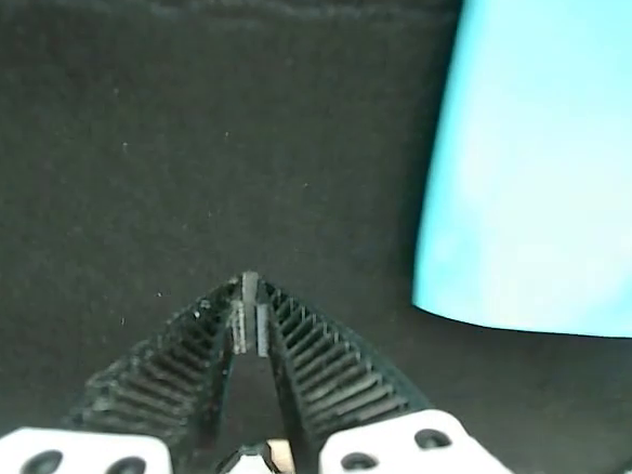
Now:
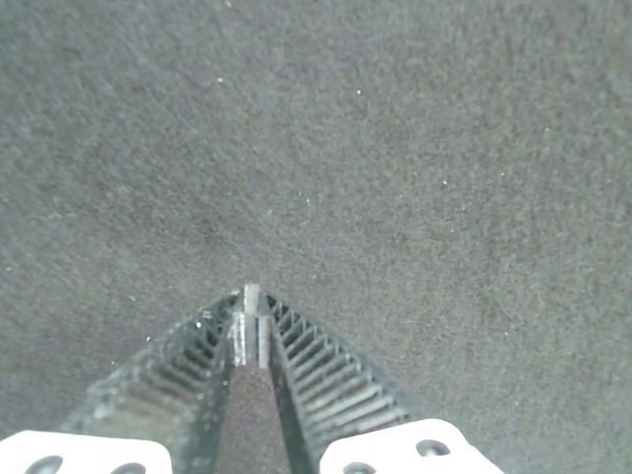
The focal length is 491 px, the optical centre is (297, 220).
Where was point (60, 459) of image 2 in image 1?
on the gripper
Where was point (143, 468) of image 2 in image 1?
on the gripper
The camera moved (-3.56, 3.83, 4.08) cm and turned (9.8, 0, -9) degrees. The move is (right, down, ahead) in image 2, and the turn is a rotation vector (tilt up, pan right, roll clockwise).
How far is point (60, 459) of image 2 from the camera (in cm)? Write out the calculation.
Match in image 1: it moves with the camera, so can't triangulate
Depth ≈ 7.1 cm
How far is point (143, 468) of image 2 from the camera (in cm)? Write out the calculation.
Match in image 1: it moves with the camera, so can't triangulate
Depth ≈ 7.0 cm
